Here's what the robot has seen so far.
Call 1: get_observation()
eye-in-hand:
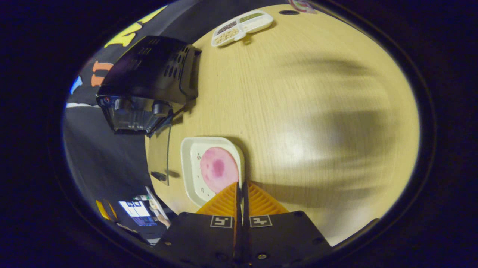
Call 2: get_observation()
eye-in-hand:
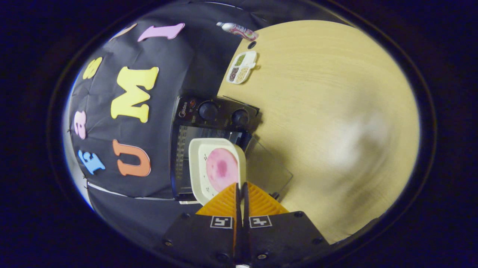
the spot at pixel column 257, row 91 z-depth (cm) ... 31.7
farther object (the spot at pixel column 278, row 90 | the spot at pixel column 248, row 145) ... spot at pixel column 248, row 145
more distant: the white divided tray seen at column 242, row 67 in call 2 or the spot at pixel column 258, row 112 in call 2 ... white divided tray seen at column 242, row 67 in call 2
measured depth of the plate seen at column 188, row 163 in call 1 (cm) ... 21.6
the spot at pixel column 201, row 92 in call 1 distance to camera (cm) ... 21.4
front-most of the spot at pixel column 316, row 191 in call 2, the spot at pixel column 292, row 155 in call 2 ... spot at pixel column 316, row 191 in call 2
